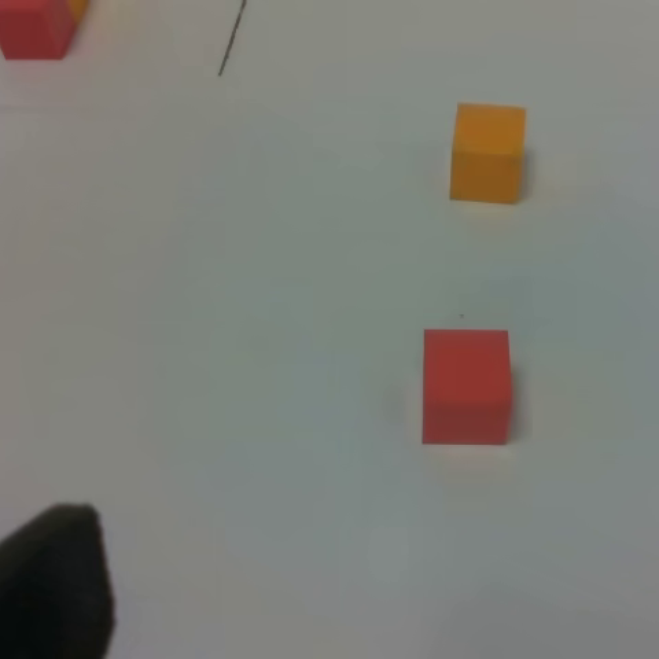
[request] Set the gripper width for the orange cube at (x=488, y=153): how wide is it, in mm? Number only.
[reply] 40
[request] Range to the red cube at (x=464, y=385), in mm? Number only.
[reply] 372
